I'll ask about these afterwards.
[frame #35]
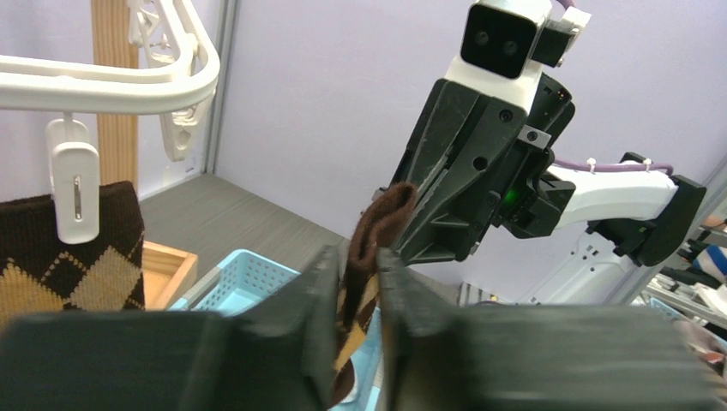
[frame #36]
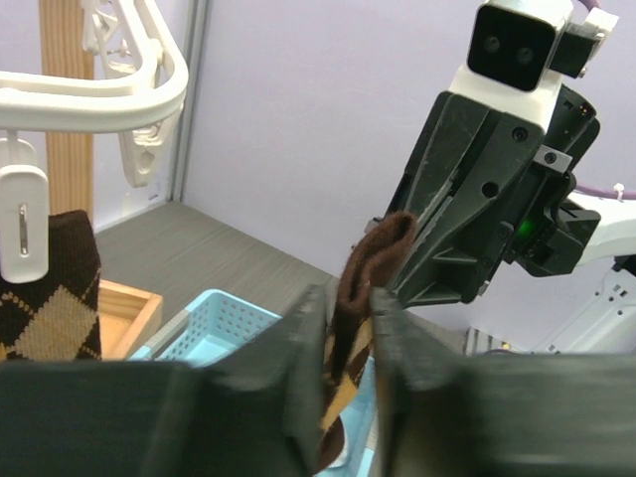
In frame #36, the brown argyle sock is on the left.
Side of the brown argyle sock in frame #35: left.
